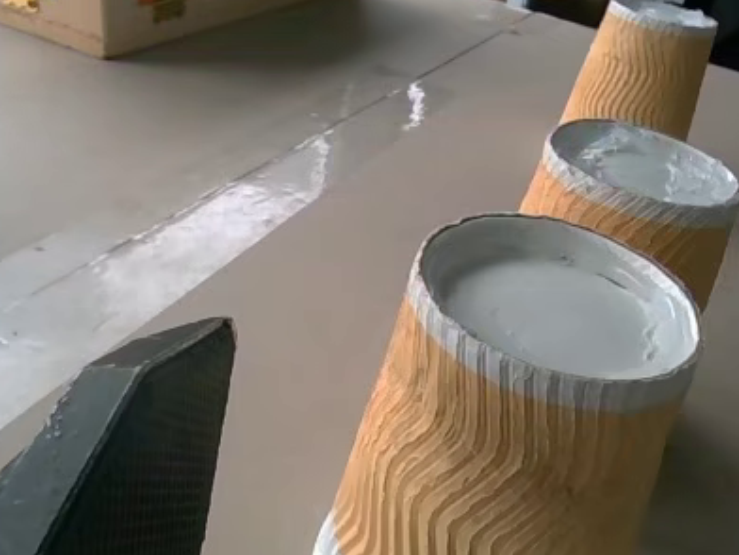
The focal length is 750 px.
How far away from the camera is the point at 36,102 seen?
0.371 meters

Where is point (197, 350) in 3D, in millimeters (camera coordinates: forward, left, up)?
(91, 21, -9)

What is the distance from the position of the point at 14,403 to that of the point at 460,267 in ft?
0.456

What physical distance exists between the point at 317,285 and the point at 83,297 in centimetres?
7.9

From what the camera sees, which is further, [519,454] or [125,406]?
[519,454]

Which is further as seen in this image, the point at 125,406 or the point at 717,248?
the point at 717,248

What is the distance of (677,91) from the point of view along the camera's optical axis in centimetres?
34.5

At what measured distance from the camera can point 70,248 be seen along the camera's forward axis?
276mm

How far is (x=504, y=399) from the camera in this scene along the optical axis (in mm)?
118

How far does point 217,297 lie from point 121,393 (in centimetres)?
19.1

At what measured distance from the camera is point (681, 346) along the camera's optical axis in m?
0.126

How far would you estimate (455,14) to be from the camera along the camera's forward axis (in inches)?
24.52

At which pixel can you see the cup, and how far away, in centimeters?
[508, 472], 12.3 centimeters

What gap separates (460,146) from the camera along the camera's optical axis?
1.307 feet

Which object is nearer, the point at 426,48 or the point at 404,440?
the point at 404,440

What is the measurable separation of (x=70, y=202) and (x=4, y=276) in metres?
0.053

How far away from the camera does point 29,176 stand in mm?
315

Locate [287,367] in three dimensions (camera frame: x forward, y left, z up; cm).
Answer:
(23.6, 2.5, -2.8)
